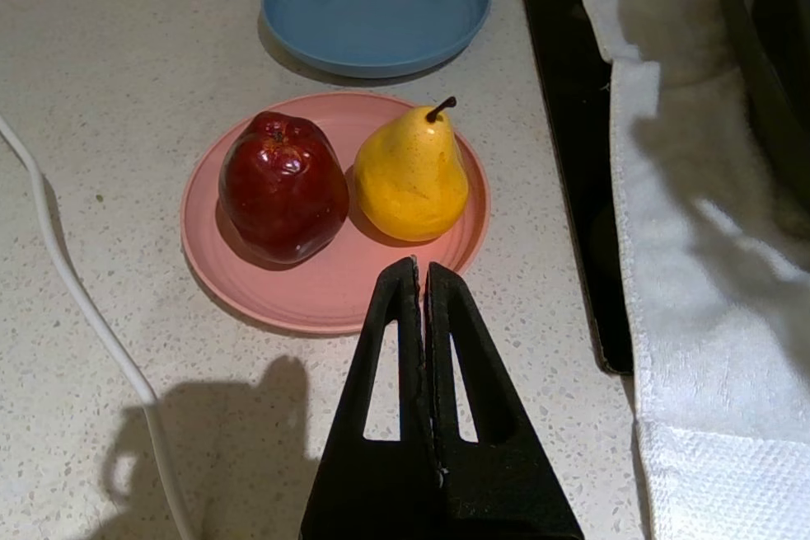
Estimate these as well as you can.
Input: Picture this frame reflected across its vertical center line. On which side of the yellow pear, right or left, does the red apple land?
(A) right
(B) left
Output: A
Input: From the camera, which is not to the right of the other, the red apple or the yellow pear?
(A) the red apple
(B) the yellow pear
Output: A
